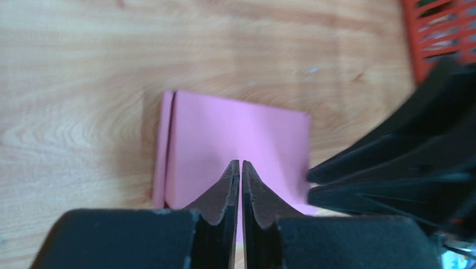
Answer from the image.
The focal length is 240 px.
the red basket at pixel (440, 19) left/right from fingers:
right 25.0 cm
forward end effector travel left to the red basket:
22.5 cm
